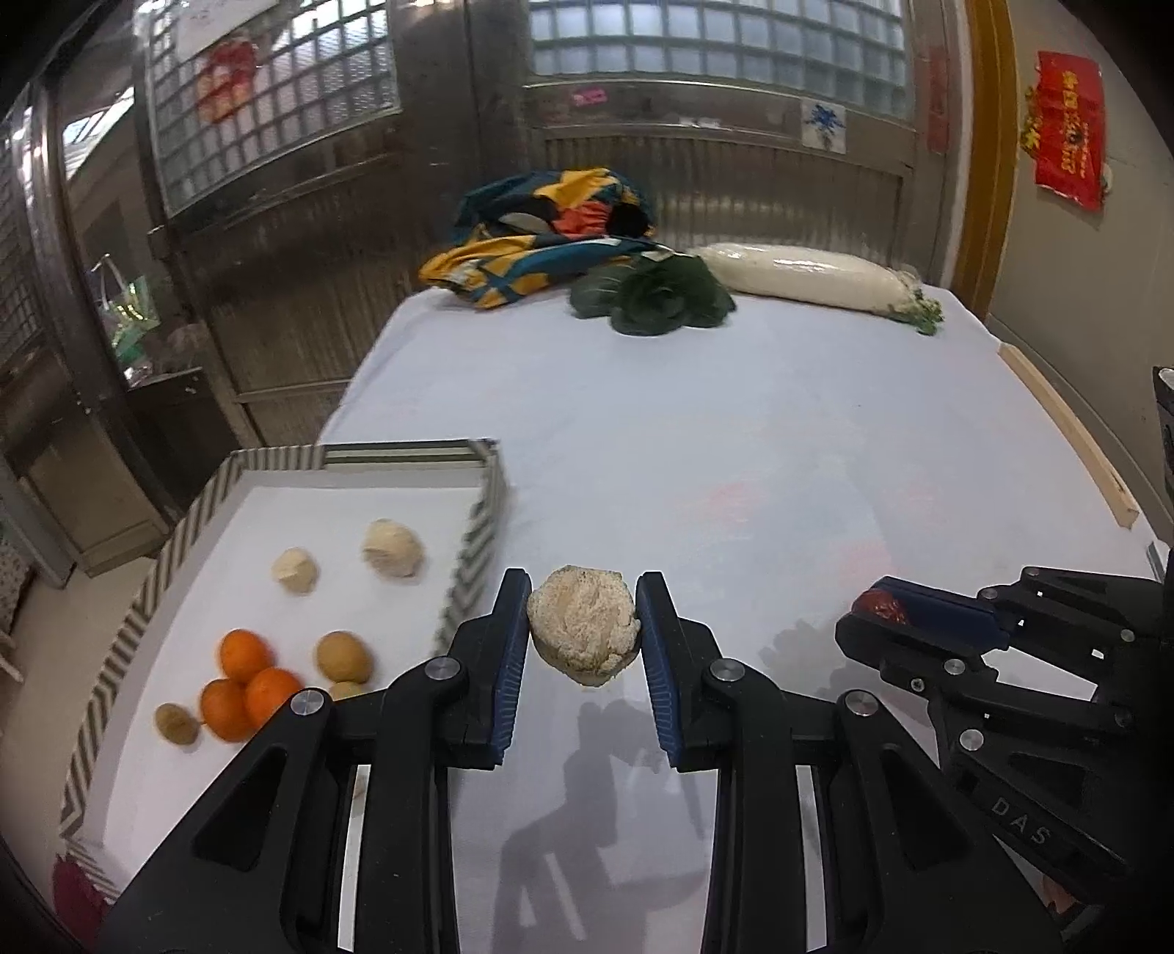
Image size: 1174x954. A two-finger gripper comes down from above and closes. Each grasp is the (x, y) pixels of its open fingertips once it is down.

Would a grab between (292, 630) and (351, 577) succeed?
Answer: No

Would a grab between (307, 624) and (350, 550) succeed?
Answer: No

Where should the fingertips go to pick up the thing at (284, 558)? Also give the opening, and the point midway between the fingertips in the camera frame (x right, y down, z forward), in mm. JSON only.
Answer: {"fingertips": [[271, 601], [326, 551]], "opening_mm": 47, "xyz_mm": [-167, 57, 226]}

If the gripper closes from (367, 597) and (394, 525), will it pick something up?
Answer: Yes

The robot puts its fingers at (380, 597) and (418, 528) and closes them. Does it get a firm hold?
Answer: Yes

